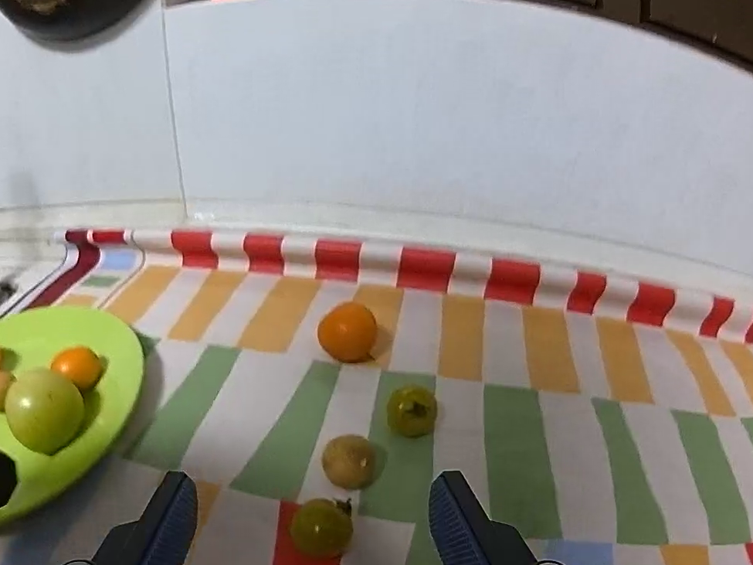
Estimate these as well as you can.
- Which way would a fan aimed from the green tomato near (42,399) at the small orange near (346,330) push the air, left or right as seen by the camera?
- right
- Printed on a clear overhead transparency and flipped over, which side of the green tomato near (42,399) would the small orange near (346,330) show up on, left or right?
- left
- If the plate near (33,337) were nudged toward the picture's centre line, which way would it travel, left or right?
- right
